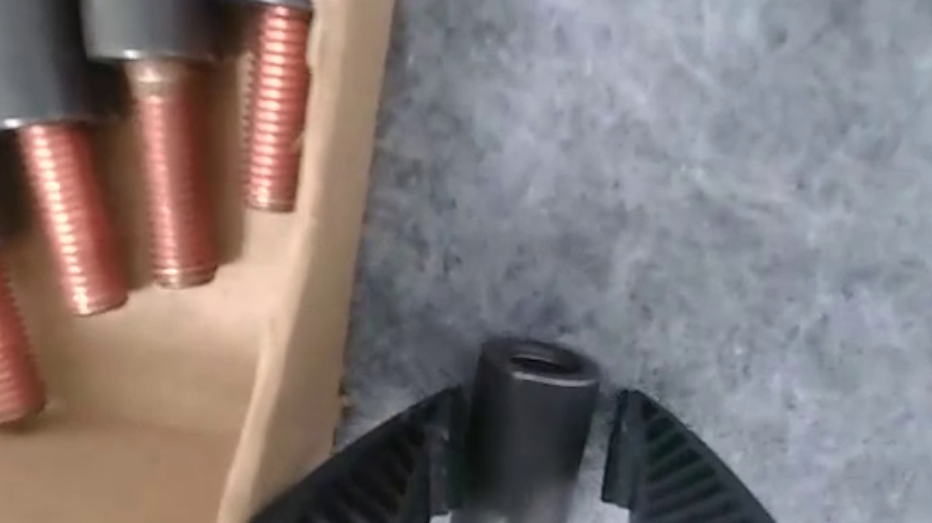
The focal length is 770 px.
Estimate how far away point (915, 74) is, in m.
0.119
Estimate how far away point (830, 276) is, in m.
0.126
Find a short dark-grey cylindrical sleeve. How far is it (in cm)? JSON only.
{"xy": [522, 479], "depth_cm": 11.5}
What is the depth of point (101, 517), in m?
0.110
